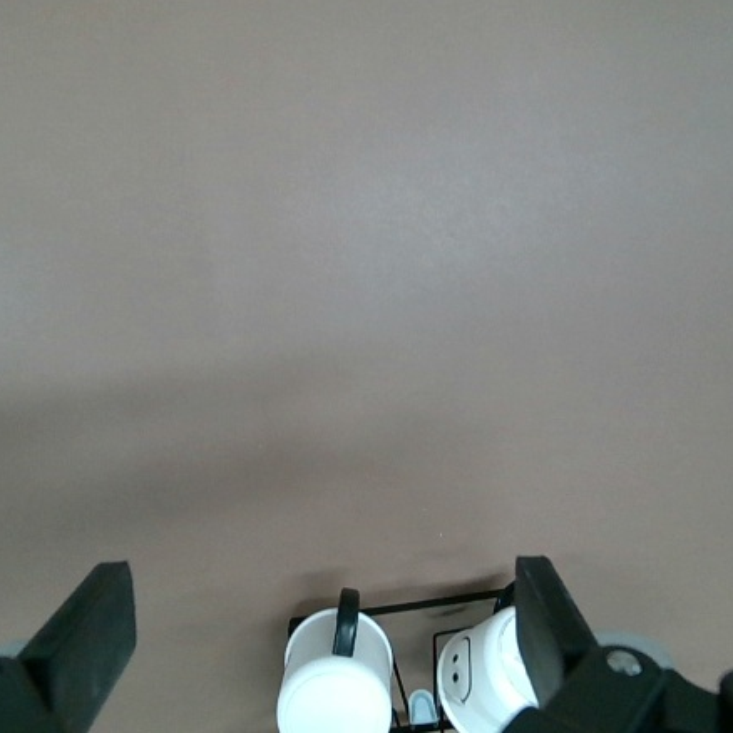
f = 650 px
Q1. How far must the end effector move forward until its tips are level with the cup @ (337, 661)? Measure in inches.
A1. Roughly 11 inches.

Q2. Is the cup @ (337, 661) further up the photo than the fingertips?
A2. No.

